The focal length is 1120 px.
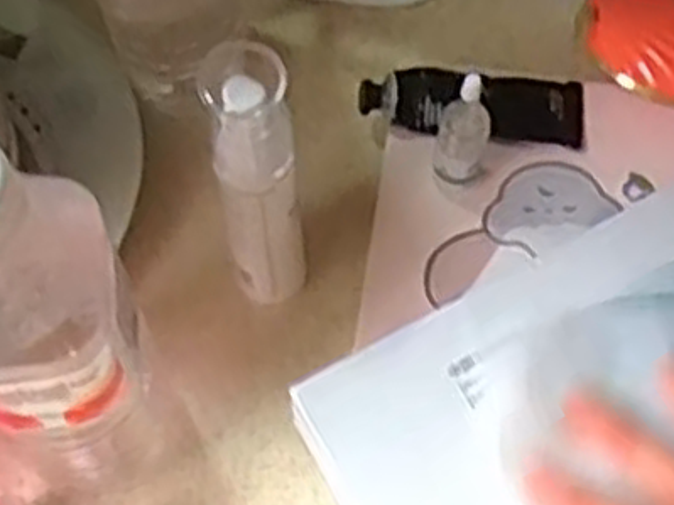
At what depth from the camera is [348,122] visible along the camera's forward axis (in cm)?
53.0

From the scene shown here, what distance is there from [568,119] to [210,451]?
0.22 metres

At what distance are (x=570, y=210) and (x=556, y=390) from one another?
112mm

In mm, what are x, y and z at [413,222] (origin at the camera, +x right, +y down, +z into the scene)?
(34, -14, 506)

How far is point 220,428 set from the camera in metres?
0.48

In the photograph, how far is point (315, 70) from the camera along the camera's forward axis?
1.788 feet

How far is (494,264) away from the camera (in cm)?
50.0

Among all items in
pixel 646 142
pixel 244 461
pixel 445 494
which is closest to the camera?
pixel 445 494

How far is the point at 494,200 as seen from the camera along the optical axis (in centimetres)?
50.7

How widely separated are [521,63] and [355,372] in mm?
189

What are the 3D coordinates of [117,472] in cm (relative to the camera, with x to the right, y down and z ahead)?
(-9.2, 9.2, 46.9)

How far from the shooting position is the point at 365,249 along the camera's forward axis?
1.657ft

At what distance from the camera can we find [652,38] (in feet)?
1.68

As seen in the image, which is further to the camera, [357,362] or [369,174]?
[369,174]

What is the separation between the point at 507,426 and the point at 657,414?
0.06 meters

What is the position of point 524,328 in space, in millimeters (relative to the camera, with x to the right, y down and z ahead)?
(72, 29, 436)

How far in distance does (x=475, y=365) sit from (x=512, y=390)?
0.056 feet

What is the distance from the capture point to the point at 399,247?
50.3 centimetres

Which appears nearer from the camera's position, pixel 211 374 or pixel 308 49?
pixel 211 374

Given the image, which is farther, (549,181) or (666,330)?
(549,181)

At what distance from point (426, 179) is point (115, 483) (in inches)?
7.52

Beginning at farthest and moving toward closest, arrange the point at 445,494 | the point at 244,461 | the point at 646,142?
the point at 646,142
the point at 244,461
the point at 445,494

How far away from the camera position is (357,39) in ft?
1.81
